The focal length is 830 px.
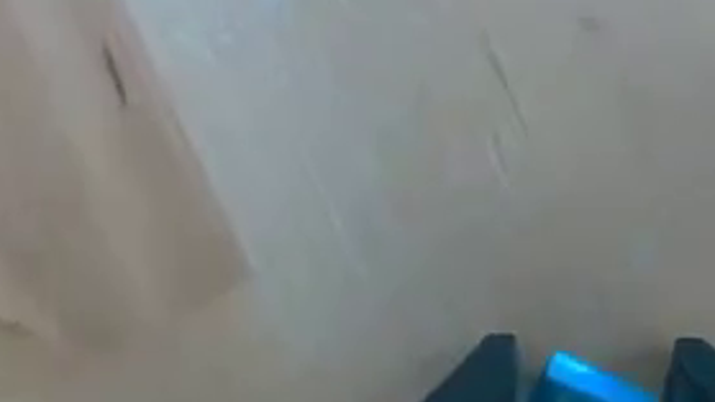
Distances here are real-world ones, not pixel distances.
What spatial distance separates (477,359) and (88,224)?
0.173 ft

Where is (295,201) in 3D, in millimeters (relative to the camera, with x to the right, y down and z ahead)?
(-7, 0, 110)

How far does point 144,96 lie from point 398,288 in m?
0.040

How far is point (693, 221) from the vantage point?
0.330ft

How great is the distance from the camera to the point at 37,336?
11.4 centimetres

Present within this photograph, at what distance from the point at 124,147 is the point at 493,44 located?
0.048 metres

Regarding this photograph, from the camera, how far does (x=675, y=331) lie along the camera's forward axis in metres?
0.100

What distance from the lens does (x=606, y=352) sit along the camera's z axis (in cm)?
10.1

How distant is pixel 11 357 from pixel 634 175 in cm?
8.2

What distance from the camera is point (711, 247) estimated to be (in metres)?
0.100

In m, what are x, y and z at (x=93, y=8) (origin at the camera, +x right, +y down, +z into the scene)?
(-0.032, -0.024, 0.116)

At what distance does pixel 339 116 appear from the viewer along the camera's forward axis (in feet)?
0.360

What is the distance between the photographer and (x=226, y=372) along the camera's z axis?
4.31 inches

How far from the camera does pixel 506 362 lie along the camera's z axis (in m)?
0.094

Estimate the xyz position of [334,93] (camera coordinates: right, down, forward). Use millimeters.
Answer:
(-2, -14, 110)

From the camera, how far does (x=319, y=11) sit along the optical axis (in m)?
0.111

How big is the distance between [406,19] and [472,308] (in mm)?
38

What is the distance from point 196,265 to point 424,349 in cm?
3.1
